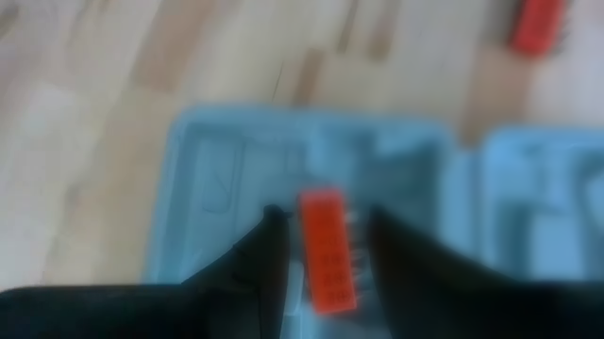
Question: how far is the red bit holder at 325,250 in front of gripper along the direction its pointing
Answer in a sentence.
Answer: I'd say 0.7 cm.

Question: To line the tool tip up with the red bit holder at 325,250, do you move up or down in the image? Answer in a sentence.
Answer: That's a move down.

